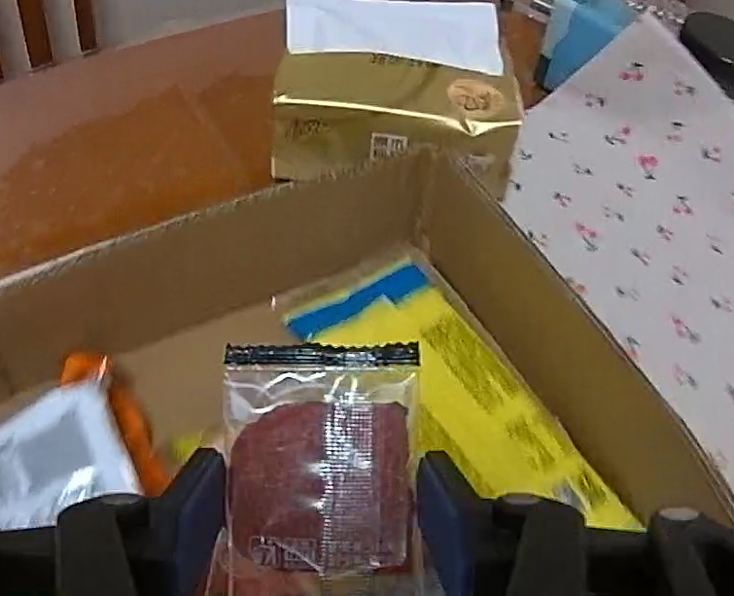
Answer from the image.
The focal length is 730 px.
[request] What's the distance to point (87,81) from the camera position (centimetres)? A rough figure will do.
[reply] It's about 46 cm away.
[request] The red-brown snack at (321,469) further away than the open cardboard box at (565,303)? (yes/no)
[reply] No.
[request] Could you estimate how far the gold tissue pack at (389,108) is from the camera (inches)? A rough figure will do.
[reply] Its depth is about 14 in.
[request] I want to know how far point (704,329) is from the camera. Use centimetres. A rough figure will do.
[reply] The depth is 37 cm.
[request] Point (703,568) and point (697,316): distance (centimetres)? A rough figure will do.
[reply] About 33 cm.
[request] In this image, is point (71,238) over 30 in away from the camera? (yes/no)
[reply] No.
